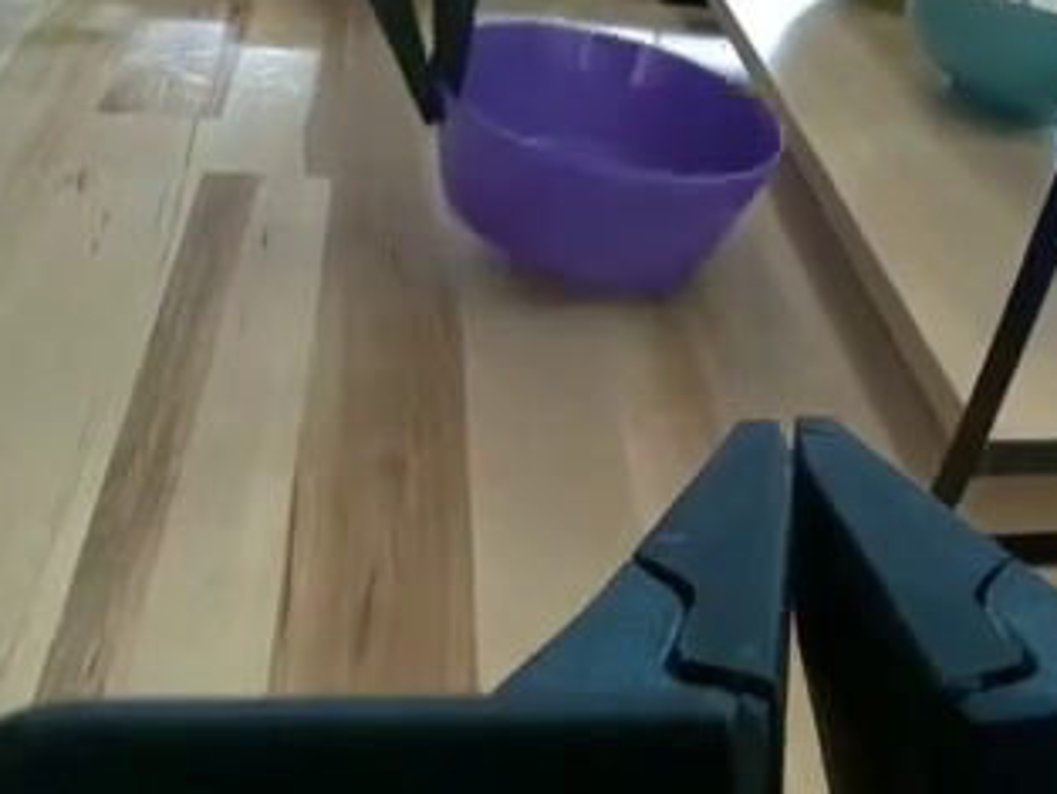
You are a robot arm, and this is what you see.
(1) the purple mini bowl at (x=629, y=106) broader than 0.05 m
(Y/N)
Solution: Y.
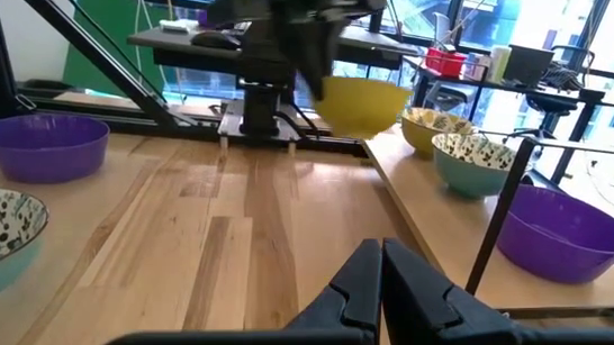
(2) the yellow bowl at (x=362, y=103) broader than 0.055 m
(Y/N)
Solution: Y.
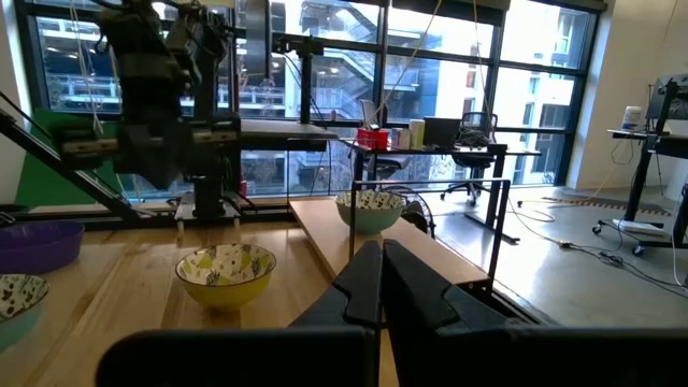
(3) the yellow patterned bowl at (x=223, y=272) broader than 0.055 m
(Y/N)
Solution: Y.
